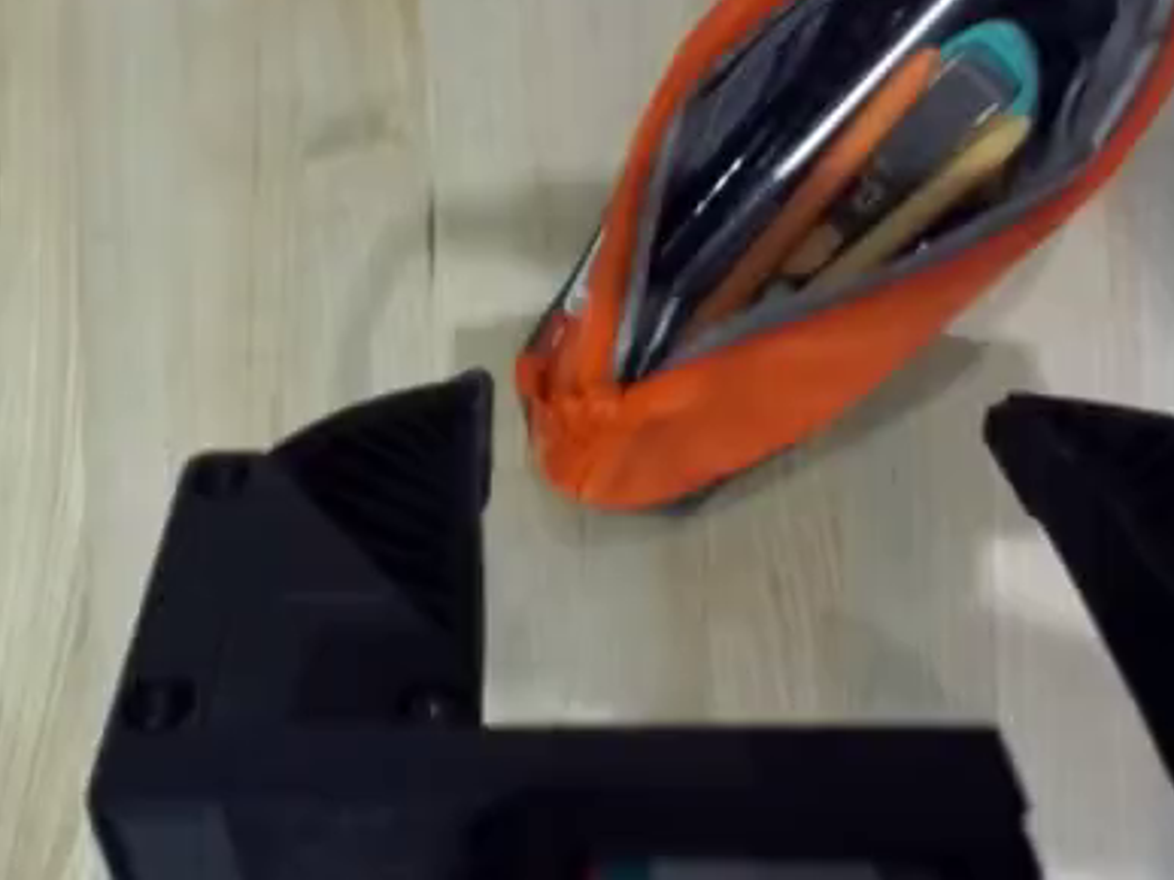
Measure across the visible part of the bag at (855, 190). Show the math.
Real span ≈ 9.9 cm
Edges: (701, 21), (962, 308)
Span in pixels = √((962 − 701)² + (308 − 21)²) = 388 px
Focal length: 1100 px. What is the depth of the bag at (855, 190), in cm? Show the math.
Distance from the camera = focal length × real span / span in pixels = 1100 × 9.9 / 388 = 28.1 cm
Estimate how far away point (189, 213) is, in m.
0.409
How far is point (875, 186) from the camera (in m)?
0.321
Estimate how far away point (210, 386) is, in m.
0.407
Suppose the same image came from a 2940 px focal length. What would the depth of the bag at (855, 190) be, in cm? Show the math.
Distance from the camera = focal length × real span / span in pixels = 2940 × 9.9 / 388 = 75.0 cm
